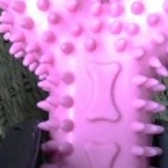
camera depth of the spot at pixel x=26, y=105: 16.8 cm
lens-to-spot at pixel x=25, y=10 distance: 8.0 cm
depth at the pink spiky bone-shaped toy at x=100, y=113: 7.4 cm
